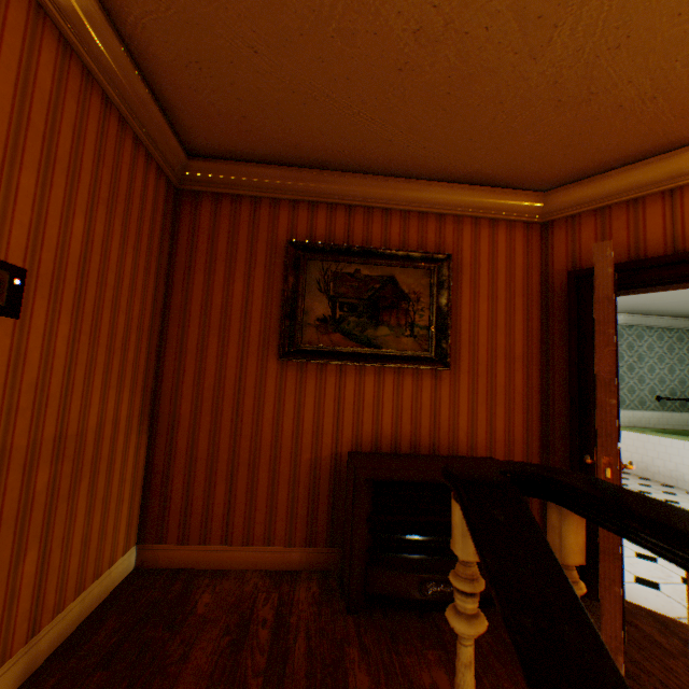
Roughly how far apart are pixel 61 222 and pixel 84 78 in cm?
77

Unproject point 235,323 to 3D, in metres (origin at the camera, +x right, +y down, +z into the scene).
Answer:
(-0.89, -0.17, 2.81)

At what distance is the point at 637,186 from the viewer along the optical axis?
260 centimetres

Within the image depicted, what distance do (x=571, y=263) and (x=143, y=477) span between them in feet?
12.6

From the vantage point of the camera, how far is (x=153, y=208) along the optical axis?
2512 millimetres

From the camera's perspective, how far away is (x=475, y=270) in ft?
9.91

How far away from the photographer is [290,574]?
2.58 meters

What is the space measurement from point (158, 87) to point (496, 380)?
320 cm

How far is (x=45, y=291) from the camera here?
62.4 inches

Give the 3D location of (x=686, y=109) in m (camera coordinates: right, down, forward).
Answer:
(2.06, -1.42, 2.08)

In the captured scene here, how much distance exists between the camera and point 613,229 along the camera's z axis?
2.72 metres

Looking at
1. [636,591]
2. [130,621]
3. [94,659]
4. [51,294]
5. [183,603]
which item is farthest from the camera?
[636,591]

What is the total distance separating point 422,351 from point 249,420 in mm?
1514

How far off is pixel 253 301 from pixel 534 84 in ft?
7.63

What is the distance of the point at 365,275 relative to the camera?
9.57ft

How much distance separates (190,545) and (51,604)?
948 mm

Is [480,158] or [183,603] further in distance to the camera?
[480,158]

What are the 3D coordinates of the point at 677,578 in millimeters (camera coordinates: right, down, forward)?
(2737, 1924, 2830)

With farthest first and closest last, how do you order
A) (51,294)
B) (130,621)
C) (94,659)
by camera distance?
(130,621), (94,659), (51,294)

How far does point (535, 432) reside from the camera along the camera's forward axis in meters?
2.92

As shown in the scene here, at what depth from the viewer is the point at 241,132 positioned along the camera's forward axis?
98.3 inches

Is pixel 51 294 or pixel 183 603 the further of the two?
pixel 183 603

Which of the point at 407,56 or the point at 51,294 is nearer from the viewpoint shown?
the point at 51,294
